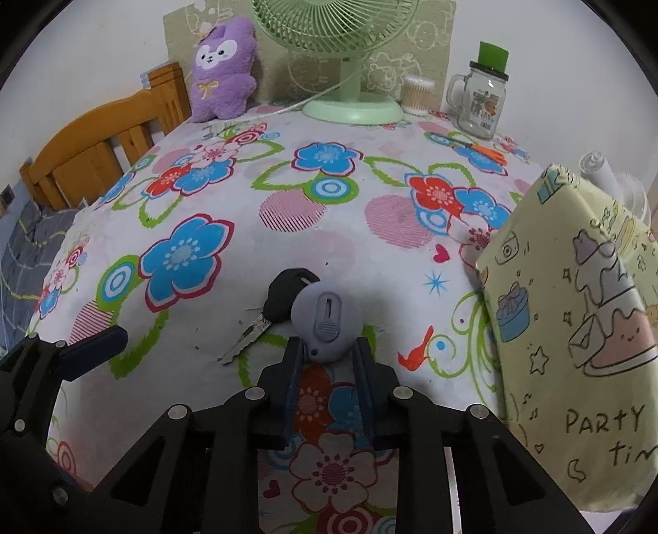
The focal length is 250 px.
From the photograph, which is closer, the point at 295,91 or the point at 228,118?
the point at 228,118

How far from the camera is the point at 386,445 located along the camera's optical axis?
0.065 m

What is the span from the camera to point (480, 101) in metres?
0.283

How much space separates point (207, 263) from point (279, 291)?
64 millimetres

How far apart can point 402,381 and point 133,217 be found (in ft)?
0.932

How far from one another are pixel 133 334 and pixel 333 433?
0.462ft

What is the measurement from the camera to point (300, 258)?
6.59 inches

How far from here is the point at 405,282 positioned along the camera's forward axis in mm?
156

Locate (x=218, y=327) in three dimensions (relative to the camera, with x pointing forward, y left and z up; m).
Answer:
(0.137, 0.064, -0.027)

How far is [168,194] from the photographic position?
0.222m

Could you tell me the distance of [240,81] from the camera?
319mm

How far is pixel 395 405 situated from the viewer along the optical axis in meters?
0.073

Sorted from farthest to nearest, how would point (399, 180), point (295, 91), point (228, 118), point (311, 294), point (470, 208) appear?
point (295, 91), point (228, 118), point (399, 180), point (470, 208), point (311, 294)

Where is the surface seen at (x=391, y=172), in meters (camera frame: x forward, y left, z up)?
(0.234, -0.065, 0.110)

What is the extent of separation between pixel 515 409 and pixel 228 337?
0.533ft

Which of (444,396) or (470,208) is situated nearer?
(444,396)

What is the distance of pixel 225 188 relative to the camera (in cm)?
22.0
